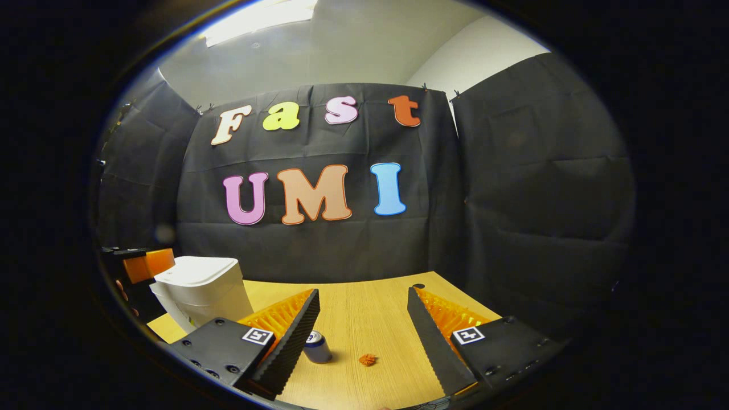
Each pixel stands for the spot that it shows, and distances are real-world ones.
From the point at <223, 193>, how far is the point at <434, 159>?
1.400 m

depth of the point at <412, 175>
1.128 m

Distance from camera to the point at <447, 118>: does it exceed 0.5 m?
Yes

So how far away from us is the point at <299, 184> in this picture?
1.030 m

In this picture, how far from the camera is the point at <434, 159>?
1.131 m

